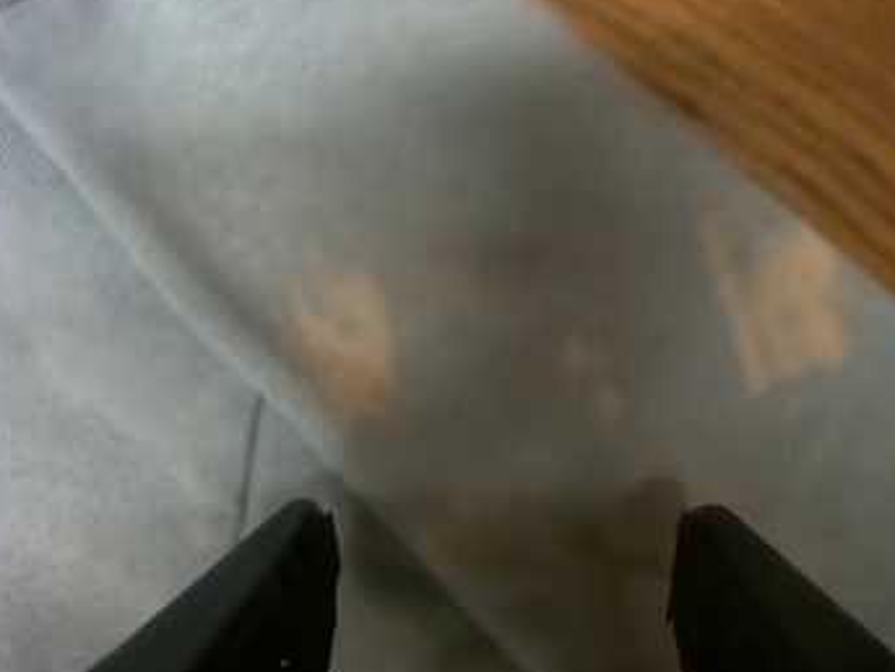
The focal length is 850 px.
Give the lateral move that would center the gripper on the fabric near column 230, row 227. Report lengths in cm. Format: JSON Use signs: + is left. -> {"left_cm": 3.4}
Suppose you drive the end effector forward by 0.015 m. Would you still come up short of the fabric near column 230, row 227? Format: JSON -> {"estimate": true}
